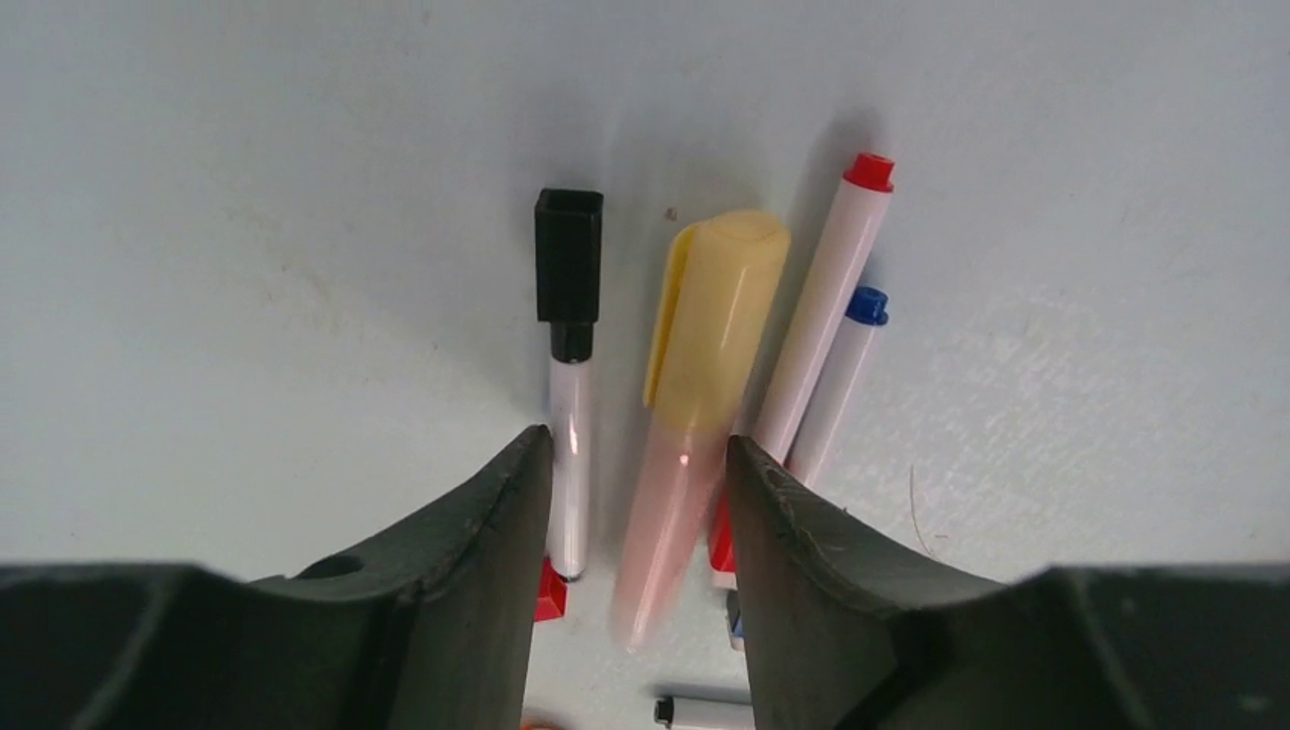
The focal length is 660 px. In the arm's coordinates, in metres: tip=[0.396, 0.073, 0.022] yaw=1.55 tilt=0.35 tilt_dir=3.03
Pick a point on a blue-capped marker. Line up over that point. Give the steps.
Blue-capped marker: pixel (866, 307)
Where the gripper would land: (641, 445)
Gap right in the image ≈ 0.046 m
Gap up in the image ≈ 0.033 m
Image right, in the arm's axes = (cos(yaw), sin(yaw)) = (cos(1.55), sin(1.55)) = (0.021, 1.000)
Image up, in the arm's axes = (-sin(yaw), cos(yaw)) = (-1.000, 0.021)
Move = gap right * image right + gap up * image up = 0.046 * (0.021, 1.000) + 0.033 * (-1.000, 0.021) = (-0.032, 0.047) m
Target = tip + move = (0.396, 0.073) + (-0.032, 0.047) = (0.364, 0.120) m
Distance to move = sqrt((-0.032)^2 + 0.047^2) = 0.057 m
Lined up to begin with (within 0.02 m)? 0.057 >= 0.02, so no
